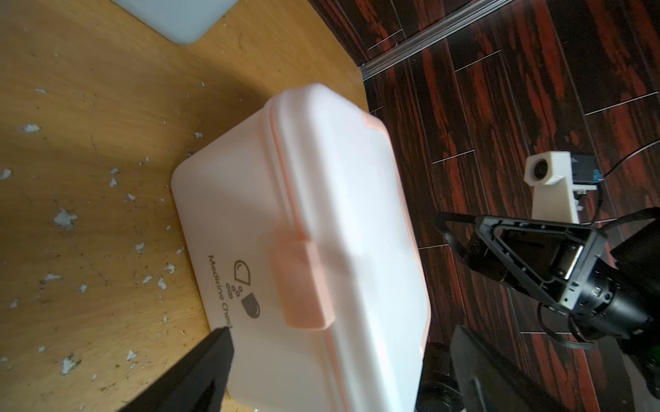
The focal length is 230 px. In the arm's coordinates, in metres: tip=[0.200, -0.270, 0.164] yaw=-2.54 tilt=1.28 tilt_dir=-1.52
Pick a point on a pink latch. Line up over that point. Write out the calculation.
Pink latch: pixel (301, 285)
Where the gripper would land: (148, 339)
Gap right in the picture ≈ 0.013 m
Gap up in the picture ≈ 0.025 m
Picture right, in the arm's axes = (cos(yaw), sin(yaw)) = (cos(-2.54), sin(-2.54)) = (-0.824, -0.566)
Picture up, in the arm's axes = (-sin(yaw), cos(yaw)) = (0.566, -0.824)
Move = gap right × picture right + gap up × picture up = 0.013 × (-0.824, -0.566) + 0.025 × (0.566, -0.824) = (0.003, -0.028) m
Target = tip + move = (0.200, -0.270) + (0.003, -0.028) = (0.203, -0.298) m
Distance to move = √(0.003² + (-0.028)²) = 0.028 m
Already lined up (within 0.02 m)? 0.028 ≥ 0.02, so no
